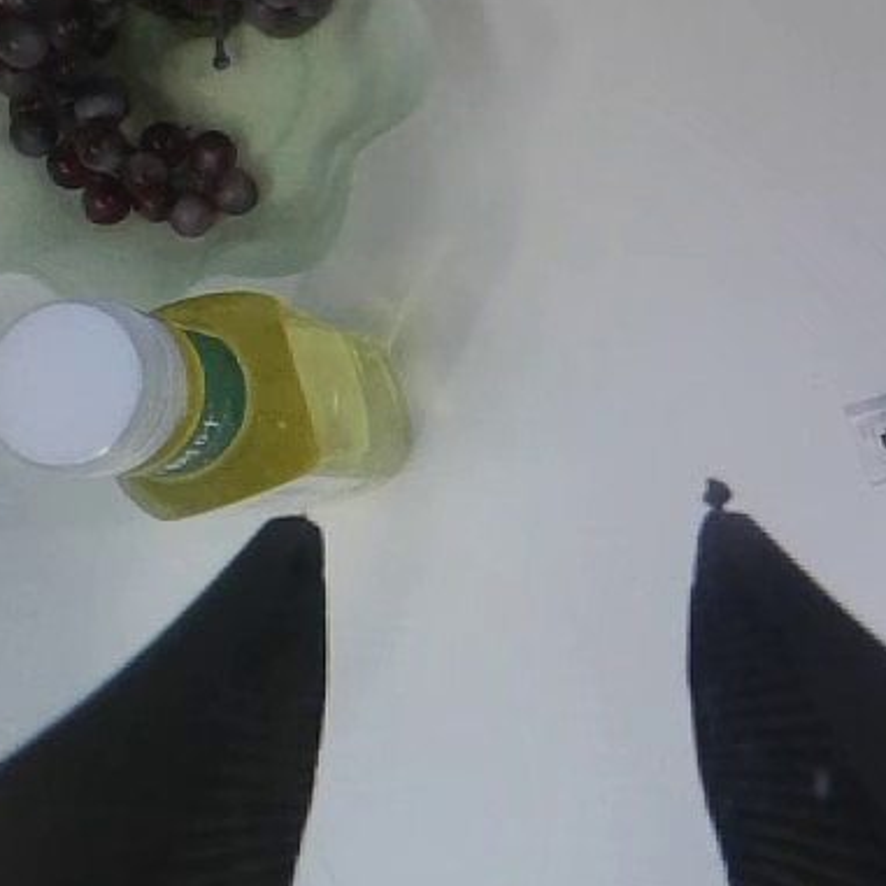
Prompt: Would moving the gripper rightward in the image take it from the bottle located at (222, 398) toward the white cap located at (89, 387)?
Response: no

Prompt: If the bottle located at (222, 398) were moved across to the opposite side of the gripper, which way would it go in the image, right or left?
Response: right

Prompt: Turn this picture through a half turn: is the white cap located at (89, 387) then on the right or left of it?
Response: right

